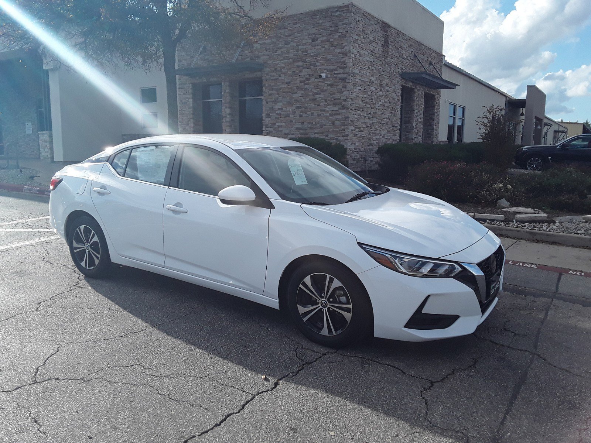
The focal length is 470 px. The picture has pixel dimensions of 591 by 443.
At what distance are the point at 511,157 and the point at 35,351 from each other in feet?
45.8

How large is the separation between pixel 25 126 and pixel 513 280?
25.6 metres

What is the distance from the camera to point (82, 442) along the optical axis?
99.0 inches

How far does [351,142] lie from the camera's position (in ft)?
51.1

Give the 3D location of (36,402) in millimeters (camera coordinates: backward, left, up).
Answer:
(-2896, 1611, -1128)

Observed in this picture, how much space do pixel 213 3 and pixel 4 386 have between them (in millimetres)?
13491

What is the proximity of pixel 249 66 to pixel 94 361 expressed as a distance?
1461 cm

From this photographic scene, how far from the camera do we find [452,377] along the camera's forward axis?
324 cm

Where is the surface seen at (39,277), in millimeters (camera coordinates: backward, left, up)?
(-5383, 2965, -648)

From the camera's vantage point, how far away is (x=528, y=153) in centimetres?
1897

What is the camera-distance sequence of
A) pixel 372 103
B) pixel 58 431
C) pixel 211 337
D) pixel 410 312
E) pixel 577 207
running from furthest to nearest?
pixel 372 103 > pixel 577 207 > pixel 211 337 > pixel 410 312 > pixel 58 431

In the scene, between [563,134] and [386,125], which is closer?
[386,125]

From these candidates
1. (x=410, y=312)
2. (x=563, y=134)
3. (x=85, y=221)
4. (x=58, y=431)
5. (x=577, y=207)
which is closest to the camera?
(x=58, y=431)

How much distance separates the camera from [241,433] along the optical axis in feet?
8.53

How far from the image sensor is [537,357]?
3.53 meters

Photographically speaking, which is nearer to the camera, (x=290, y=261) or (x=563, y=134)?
(x=290, y=261)

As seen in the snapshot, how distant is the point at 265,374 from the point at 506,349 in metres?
1.91

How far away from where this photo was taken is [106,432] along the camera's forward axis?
8.53ft

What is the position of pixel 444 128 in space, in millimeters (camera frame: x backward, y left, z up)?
(-24625, -7911, 4919)

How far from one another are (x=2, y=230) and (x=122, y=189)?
444 centimetres

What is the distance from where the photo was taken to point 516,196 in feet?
34.0

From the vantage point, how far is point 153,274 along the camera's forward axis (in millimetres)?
5535
